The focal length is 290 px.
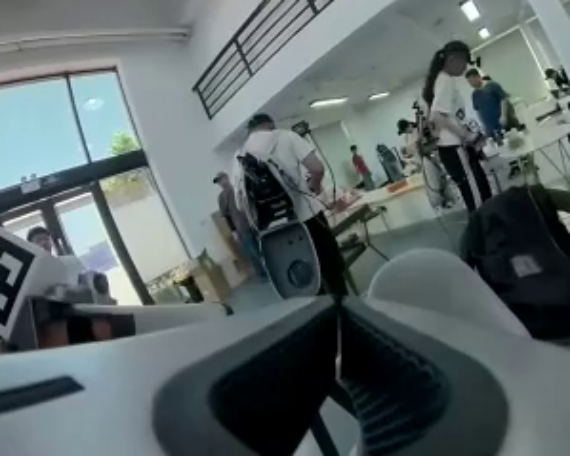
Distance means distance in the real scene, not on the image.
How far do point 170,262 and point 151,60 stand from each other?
374.1 cm

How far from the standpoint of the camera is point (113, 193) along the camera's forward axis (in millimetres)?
4513

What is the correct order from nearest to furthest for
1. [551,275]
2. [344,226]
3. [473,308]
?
[473,308]
[551,275]
[344,226]

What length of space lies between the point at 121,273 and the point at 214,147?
2.702 meters

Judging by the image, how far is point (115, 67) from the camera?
181.82 inches

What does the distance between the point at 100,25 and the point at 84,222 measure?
3.381 metres

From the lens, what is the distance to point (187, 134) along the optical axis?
5133 mm

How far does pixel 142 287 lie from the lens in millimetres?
4512

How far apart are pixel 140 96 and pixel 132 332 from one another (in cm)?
567.6

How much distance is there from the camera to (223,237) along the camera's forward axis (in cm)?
513.7

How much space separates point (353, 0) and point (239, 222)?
3.115 metres

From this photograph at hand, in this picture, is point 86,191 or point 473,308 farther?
point 86,191

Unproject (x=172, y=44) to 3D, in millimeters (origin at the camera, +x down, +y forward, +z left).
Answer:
(-3548, 5031, 2450)

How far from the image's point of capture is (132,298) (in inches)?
174.61

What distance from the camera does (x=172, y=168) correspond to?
4.932 m

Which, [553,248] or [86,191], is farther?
[86,191]

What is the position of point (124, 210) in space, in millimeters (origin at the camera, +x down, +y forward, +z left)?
(-191, 4589, 2615)

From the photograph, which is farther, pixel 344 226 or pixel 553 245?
pixel 344 226

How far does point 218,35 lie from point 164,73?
4.490 feet

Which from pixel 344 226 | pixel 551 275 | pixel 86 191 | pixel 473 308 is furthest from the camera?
pixel 86 191

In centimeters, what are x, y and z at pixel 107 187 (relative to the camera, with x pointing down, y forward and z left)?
(-53.3, 447.7, 290.7)

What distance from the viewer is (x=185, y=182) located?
5031mm

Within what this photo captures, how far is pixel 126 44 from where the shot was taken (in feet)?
14.949
